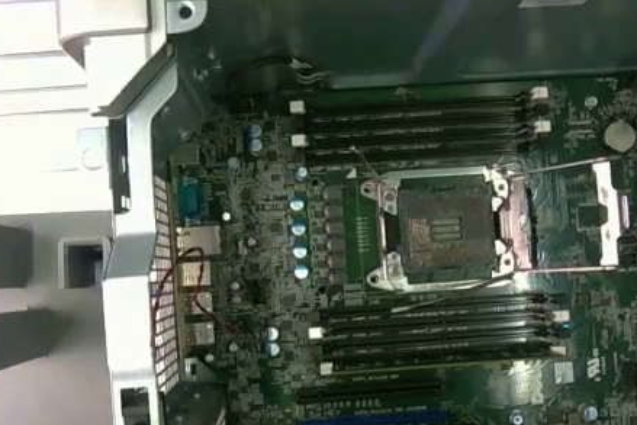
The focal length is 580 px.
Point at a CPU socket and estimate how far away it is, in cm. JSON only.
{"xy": [456, 224], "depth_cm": 35.7}
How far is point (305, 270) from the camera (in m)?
0.35
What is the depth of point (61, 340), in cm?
36.4
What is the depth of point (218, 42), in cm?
27.0
